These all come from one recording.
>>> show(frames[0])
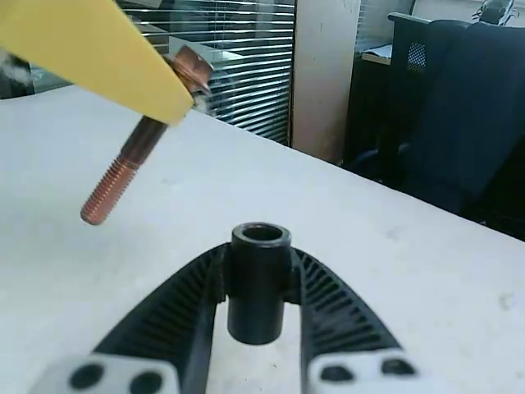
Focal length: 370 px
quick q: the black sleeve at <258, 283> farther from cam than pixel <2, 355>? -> no
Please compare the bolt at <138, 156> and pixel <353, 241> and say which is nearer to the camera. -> the bolt at <138, 156>
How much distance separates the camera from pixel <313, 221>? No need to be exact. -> 390 millimeters
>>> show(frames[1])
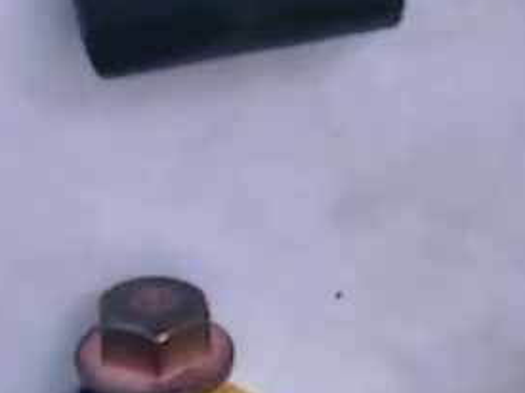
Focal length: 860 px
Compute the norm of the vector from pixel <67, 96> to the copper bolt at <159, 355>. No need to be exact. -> 37 millimeters
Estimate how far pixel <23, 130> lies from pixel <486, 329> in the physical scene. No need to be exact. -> 72 millimeters
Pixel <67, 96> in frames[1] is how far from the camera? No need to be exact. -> 115 millimeters
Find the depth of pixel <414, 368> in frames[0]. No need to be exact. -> 74 millimeters
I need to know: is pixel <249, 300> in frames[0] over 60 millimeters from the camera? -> yes
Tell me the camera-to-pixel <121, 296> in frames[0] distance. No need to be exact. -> 274 millimeters
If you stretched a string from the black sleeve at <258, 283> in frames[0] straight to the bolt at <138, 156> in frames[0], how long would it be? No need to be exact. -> 72 millimeters
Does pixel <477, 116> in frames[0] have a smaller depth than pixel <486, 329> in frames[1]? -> no
